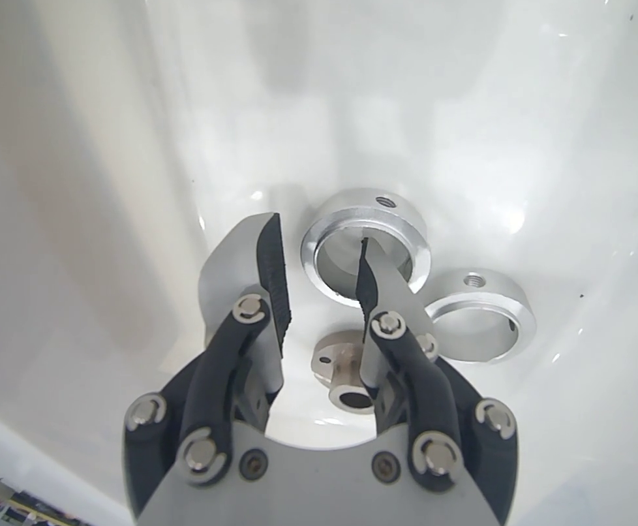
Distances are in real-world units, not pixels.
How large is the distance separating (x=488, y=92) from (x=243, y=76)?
76 mm

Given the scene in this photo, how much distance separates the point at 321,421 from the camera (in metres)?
0.241

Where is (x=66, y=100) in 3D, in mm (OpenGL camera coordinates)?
(-97, 62, -111)

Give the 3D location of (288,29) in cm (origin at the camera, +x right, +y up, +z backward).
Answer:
(-0.9, 6.9, -8.7)

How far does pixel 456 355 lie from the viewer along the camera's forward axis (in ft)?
0.486

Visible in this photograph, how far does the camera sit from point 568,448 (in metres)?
0.198

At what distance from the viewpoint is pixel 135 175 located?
0.426ft

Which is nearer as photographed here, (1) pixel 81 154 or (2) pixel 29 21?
(2) pixel 29 21

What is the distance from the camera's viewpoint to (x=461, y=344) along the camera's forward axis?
148 mm

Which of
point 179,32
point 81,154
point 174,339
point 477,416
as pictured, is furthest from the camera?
point 174,339

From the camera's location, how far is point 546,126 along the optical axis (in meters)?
0.089

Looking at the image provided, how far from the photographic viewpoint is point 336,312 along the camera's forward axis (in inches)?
6.33

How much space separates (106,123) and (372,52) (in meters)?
0.104

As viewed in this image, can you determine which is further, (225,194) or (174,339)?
(174,339)

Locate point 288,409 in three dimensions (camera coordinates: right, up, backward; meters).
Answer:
(-0.024, -0.112, -0.241)

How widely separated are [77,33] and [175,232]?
3.23 inches

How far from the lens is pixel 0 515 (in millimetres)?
2838

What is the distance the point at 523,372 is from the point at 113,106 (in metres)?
0.225

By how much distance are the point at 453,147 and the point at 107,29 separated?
121 mm

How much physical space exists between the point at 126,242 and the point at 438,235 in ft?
0.466

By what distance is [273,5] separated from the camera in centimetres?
8.3

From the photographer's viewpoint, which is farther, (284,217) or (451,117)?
(284,217)

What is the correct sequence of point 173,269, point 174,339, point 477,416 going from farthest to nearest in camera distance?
point 174,339 → point 173,269 → point 477,416
